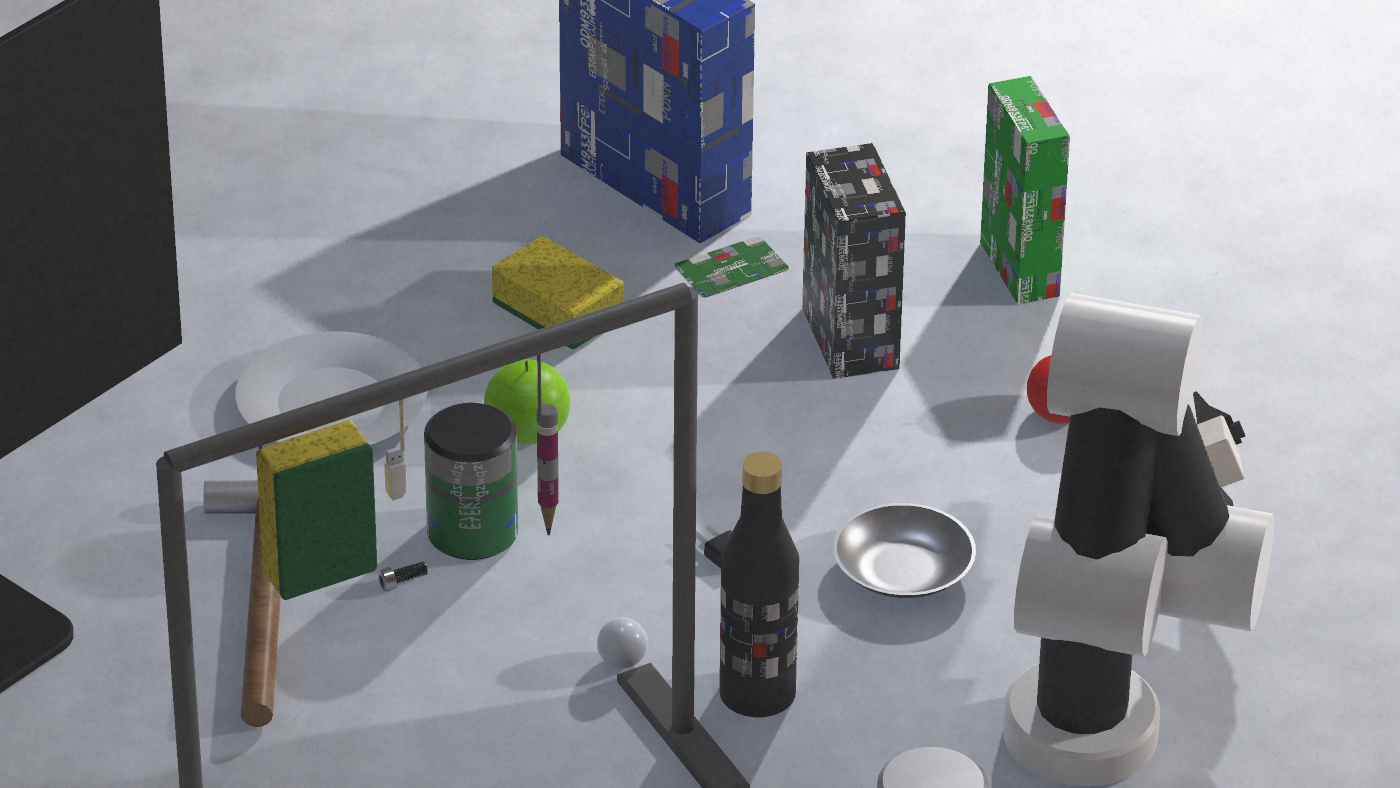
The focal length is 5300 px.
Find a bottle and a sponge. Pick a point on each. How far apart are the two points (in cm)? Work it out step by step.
Bottle: pixel (759, 598), depth ~ 405.6 cm
Sponge: pixel (317, 509), depth ~ 373.2 cm
Offset in the image plane ~ 32.4 cm
Depth offset = 405.6 - 373.2 = 32.4 cm
Total distance = sqrt(offset in the image plane**2 + depth offset**2) = sqrt(32.4**2 + 32.4**2) = 45.8 cm
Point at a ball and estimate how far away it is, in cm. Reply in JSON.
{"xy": [622, 643], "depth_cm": 415.0}
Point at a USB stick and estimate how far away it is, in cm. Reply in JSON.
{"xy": [395, 473], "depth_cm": 379.5}
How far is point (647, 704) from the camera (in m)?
4.126
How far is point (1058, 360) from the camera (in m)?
3.951
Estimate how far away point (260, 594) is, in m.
4.204
